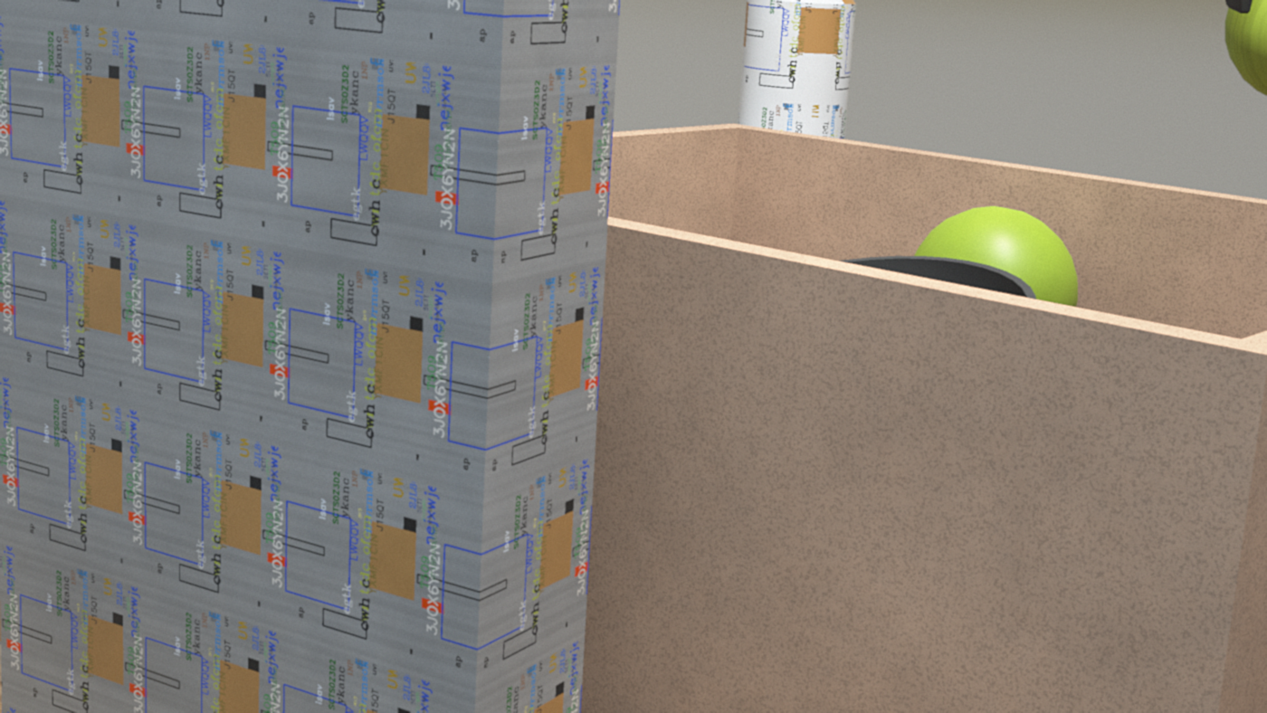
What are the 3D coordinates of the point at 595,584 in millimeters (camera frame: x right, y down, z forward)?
(-13, 78, 625)

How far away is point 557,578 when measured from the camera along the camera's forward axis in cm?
54.0

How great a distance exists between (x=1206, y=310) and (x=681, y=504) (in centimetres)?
29.4

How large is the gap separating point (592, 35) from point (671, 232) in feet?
0.327

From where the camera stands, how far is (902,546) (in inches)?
21.30

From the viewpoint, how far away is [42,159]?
22.36 inches

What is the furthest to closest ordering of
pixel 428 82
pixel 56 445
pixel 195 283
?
pixel 56 445 → pixel 195 283 → pixel 428 82

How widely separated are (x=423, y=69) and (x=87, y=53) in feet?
0.417

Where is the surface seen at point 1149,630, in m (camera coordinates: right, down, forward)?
(0.139, 0.074, 0.493)

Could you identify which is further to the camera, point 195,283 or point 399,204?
point 195,283

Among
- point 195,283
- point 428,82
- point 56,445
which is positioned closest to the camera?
point 428,82

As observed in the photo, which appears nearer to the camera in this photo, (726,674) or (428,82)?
(428,82)

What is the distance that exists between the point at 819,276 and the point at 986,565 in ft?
0.323

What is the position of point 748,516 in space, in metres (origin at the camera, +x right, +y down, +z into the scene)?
(0.037, 0.051, 0.577)

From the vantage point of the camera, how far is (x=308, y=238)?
0.516m

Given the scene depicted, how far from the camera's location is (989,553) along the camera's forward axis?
522 millimetres

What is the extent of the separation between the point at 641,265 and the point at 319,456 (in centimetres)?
12.7

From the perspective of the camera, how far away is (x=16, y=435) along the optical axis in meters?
0.596

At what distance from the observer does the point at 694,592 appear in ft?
1.957

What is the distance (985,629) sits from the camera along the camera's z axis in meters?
0.526

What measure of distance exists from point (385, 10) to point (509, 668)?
0.189 m

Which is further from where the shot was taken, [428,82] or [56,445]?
[56,445]

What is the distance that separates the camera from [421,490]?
510 mm
